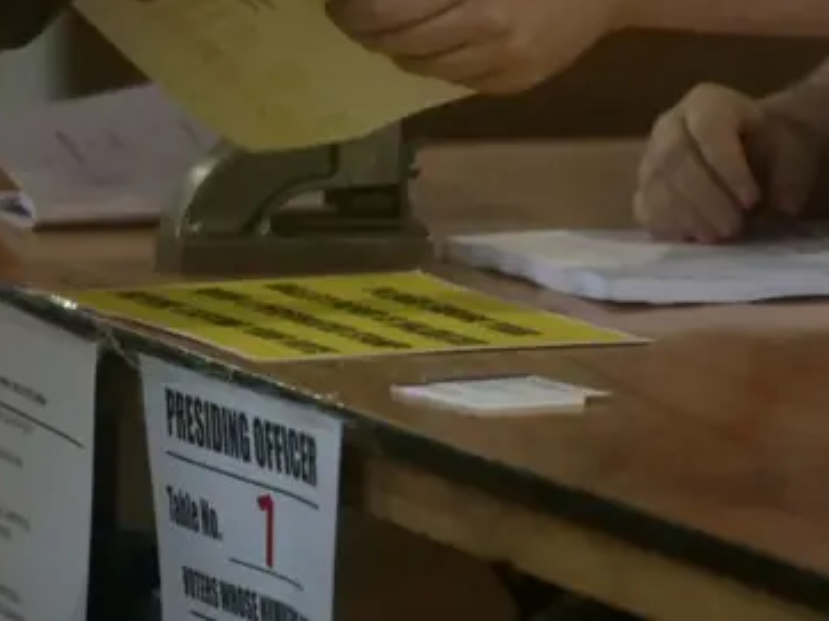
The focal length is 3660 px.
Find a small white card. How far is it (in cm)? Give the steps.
Pixel: (500, 395)
Edges: (392, 395), (603, 395)
Size in the image = 603 - 392 = 211 px
Physical size ≈ 10.4 cm
Distance = focal length × physical size / size in the image = 3660 × 10.4 / 211 = 180.4 cm
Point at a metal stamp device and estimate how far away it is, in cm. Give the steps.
Pixel: (296, 211)
Edges: (159, 228), (408, 198)
Size in the image = √((408 - 159)² + (228 - 198)²) = 251 px
Physical size ≈ 15.1 cm
Distance = focal length × physical size / size in the image = 3660 × 15.1 / 251 = 220.2 cm
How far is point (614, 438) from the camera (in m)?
1.741
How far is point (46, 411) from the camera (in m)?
2.084
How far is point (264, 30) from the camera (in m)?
2.112
